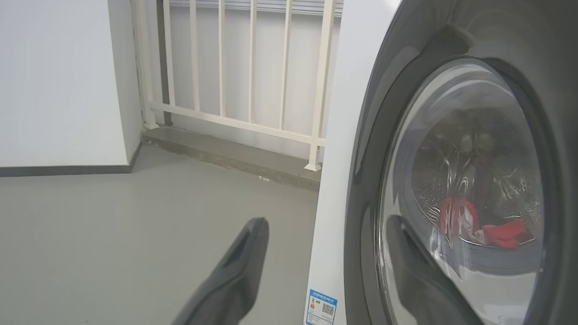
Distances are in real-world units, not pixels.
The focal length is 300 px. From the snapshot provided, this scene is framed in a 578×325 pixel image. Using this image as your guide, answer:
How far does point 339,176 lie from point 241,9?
1187 millimetres

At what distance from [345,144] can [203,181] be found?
108.7cm

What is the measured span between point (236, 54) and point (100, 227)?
957 mm

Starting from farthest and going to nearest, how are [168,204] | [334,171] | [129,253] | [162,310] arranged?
[168,204]
[129,253]
[162,310]
[334,171]

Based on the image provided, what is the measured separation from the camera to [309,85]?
142.7 centimetres

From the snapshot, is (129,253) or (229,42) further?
(229,42)

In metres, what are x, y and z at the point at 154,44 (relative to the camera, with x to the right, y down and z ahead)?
(-0.684, -0.599, 1.682)

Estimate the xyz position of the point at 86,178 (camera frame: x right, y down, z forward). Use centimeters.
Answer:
(-92.7, 8.1, 146.4)

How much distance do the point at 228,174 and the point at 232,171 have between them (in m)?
0.038

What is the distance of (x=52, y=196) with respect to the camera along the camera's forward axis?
1.288 meters

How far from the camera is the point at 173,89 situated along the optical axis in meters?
1.725

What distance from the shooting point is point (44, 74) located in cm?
139.0

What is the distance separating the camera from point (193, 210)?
1224 mm

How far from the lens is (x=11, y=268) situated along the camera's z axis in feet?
2.822

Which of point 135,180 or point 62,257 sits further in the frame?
point 135,180

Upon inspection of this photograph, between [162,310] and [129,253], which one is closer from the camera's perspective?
[162,310]

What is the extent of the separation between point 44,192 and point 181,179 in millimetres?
534

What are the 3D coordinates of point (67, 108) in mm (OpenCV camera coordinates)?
(-978, -234, 1447)

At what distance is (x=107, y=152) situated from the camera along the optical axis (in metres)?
1.532

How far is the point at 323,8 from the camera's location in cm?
129.4

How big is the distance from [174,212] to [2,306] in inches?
22.10

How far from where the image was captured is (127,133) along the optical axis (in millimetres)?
1568

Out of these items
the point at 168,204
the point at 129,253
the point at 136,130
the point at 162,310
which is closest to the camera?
the point at 162,310
